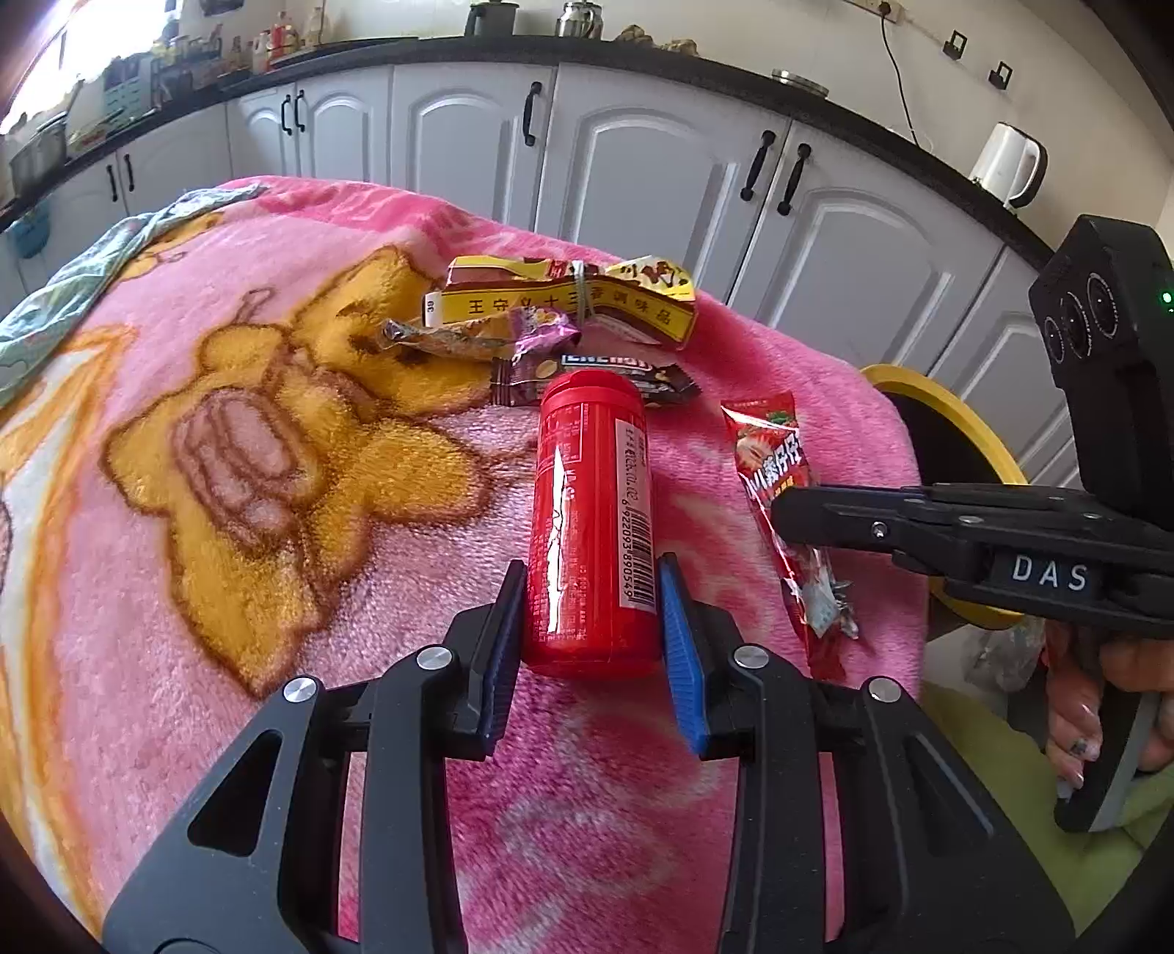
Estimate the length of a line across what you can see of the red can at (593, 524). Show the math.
Actual size ≈ 3.1 cm
Edge pixels: (532, 524), (651, 524)
Size in the image = 651 - 532 = 119 px
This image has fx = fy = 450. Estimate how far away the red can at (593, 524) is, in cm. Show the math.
Depth = focal length · actual size / size in the image = 450 · 3.1 / 119 = 11.7 cm
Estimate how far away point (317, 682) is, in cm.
6.6
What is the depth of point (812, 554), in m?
0.141
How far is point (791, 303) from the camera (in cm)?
68.4
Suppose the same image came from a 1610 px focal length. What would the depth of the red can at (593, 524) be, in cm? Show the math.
Depth = focal length · actual size / size in the image = 1610 · 3.1 / 119 = 41.9 cm
